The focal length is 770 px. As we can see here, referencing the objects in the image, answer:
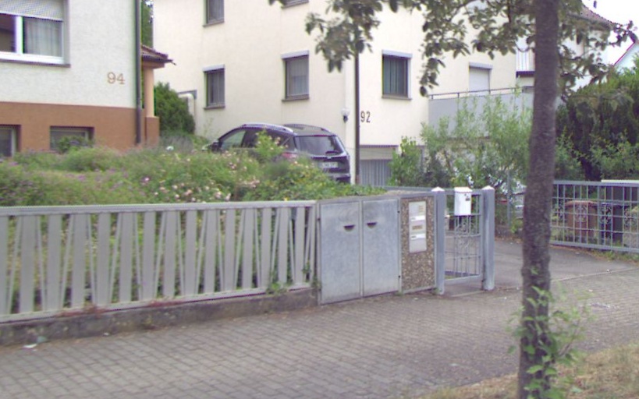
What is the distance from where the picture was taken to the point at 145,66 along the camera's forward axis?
19508 mm

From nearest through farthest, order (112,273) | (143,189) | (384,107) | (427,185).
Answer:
(112,273) → (143,189) → (427,185) → (384,107)

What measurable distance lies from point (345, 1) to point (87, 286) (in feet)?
12.0

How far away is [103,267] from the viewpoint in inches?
258

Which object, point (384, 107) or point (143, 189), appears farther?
point (384, 107)

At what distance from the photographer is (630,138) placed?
18694mm

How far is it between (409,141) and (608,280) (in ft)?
21.7

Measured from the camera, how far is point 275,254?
7.79 metres

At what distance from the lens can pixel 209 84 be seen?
26.8 metres

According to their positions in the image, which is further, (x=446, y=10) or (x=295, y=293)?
(x=295, y=293)

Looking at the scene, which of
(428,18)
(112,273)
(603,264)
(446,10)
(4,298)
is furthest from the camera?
(603,264)

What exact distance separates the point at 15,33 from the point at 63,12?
3.61 metres

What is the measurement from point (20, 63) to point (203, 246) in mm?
10096

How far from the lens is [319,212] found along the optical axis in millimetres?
7862

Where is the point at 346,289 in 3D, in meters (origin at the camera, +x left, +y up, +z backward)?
(-0.30, -0.91, -8.11)

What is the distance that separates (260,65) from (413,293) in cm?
1675

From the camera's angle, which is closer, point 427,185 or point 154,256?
point 154,256

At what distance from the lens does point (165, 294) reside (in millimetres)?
6878

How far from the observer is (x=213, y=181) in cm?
908

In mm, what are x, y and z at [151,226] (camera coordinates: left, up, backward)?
(1432, -222, -6778)

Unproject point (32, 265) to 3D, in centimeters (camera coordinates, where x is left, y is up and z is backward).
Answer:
(222, -49, -621)

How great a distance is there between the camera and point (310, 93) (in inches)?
884

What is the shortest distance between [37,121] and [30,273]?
33.8ft
